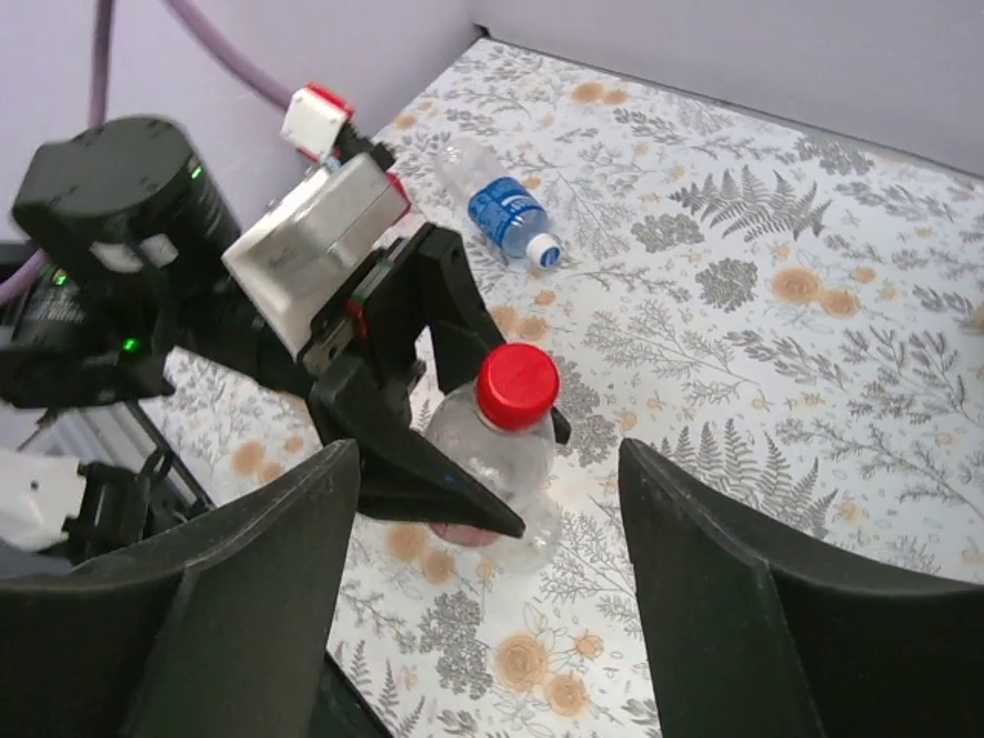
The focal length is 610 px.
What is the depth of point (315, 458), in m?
0.128
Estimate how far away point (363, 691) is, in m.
0.493
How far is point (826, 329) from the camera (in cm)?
52.9
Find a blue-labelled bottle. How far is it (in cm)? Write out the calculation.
Pixel: (508, 214)
Opposite edges: (477, 225), (522, 186)
Span in the image = √((522 − 477)² + (225 − 186)²) = 60 px
Real span ≈ 6.4 cm
Distance from the camera = focal length × real span ÷ span in the image = 610 × 6.4 ÷ 60 = 65.1 cm
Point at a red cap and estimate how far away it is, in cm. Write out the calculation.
Pixel: (517, 375)
Opposite edges: (518, 343), (518, 429)
Span in the image = 429 − 343 = 86 px
Real span ≈ 3.4 cm
Distance from the camera = focal length × real span ÷ span in the image = 610 × 3.4 ÷ 86 = 24.1 cm
